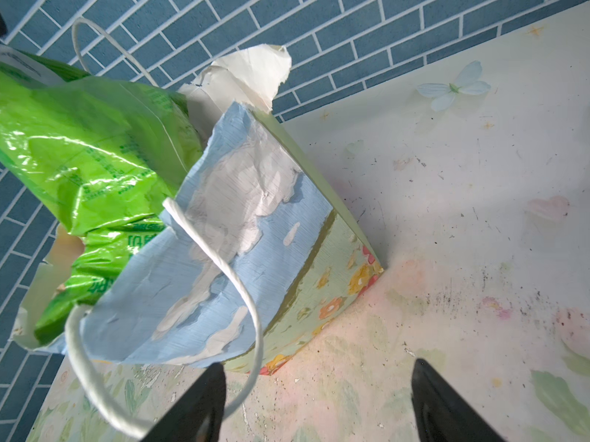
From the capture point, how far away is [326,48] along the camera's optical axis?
0.512m

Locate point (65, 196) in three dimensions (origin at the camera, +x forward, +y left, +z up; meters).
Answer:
(0.155, 0.134, 0.013)

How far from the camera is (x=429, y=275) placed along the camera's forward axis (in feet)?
1.011

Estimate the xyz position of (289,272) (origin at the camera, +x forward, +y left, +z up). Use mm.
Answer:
(216, 4, -42)

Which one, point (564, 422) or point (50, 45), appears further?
point (50, 45)

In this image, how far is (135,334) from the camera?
0.157 meters

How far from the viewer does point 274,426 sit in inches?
12.37

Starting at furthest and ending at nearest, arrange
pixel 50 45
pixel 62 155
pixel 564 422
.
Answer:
1. pixel 50 45
2. pixel 564 422
3. pixel 62 155

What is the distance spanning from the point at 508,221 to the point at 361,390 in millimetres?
265

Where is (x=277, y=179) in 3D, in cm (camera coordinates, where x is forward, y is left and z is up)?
(18.4, 1.2, 2.8)

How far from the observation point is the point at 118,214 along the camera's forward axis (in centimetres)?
16.1

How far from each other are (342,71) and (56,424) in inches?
35.96

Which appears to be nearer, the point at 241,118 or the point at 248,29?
the point at 241,118

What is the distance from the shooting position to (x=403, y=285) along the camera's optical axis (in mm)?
317

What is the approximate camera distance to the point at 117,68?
0.614 m

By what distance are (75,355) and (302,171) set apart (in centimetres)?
16.5

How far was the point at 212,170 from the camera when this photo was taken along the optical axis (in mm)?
149

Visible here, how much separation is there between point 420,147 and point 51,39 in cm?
78.3

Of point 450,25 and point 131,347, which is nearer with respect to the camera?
point 131,347

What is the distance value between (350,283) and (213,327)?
0.509 ft

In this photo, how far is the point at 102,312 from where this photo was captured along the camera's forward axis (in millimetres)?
139

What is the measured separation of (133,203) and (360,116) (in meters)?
0.463

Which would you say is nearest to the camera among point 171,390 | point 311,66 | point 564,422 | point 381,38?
point 564,422
